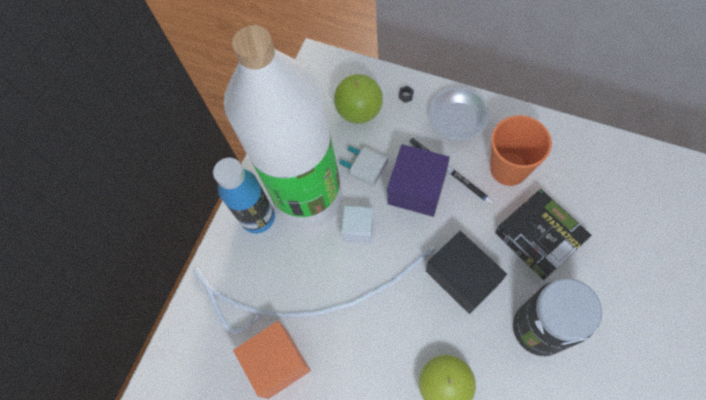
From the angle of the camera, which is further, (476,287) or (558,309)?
(476,287)

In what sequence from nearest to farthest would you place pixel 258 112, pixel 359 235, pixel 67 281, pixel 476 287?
pixel 258 112
pixel 476 287
pixel 359 235
pixel 67 281

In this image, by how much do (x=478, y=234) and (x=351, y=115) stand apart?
218 mm

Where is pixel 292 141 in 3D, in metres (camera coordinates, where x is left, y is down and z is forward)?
(0.054, -0.052, 0.491)

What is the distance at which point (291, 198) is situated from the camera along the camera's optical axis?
23.84 inches

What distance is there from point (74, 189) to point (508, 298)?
689 millimetres

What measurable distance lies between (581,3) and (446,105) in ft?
1.268

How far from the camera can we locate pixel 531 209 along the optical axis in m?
0.655

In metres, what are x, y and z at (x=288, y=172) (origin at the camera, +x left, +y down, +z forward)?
(0.063, -0.027, 0.544)

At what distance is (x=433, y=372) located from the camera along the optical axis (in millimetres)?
573

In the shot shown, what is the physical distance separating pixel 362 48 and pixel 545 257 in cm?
106.9

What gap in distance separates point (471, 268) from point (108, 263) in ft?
2.415

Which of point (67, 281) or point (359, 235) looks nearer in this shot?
point (359, 235)

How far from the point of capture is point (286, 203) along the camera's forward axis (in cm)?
62.4

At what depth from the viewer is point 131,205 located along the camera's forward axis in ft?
3.471

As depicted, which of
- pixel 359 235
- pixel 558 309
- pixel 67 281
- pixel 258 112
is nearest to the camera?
pixel 258 112

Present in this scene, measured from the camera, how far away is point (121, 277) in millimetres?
1108

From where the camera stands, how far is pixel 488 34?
3.579ft

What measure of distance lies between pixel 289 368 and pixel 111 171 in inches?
22.51

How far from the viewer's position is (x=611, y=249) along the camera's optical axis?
0.660 meters

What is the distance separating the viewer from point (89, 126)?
879 millimetres

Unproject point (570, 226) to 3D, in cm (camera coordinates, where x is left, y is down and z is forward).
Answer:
(-25.4, 3.1, 64.5)
